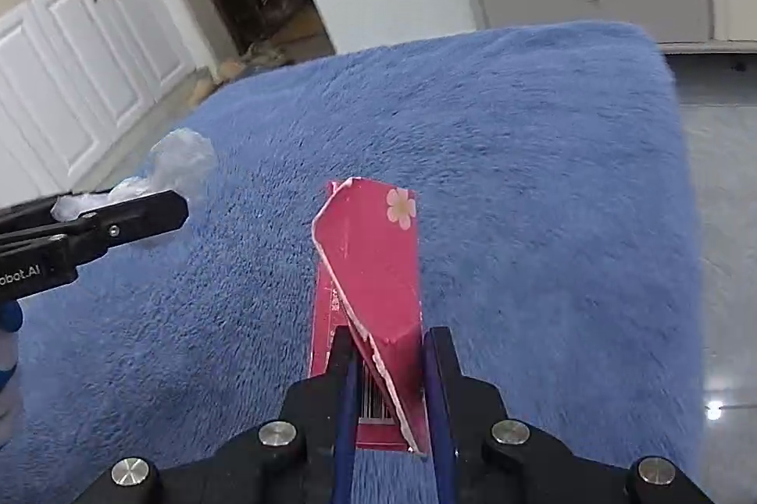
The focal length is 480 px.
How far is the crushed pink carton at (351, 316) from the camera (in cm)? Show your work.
True span ≈ 3.0 cm
Edges: (312, 319), (422, 313)
Span in the image = sqrt((422 - 312)^2 + (319 - 313)^2) = 110 px
Distance from the camera = focal length * true span / span in the image = 480 * 3.0 / 110 = 13.1 cm
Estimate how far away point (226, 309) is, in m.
0.309
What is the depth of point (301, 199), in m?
0.374
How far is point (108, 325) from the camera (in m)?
0.344
